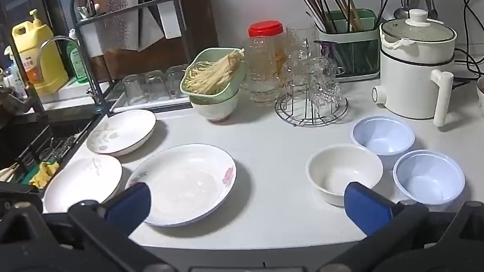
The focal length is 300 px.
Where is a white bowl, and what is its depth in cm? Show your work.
Location: (212, 112)
Endpoints: (196, 110), (236, 105)
Span in the image = √((236 − 196)² + (110 − 105)²) = 40 px
Physical span ≈ 9.0 cm
Depth = focal length × physical span ÷ span in the image = 300 × 9.0 ÷ 40 = 67.5 cm
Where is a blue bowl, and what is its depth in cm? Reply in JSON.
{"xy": [386, 137], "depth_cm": 54.5}
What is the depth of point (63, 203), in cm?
51.6
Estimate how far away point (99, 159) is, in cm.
59.4
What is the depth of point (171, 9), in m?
0.669
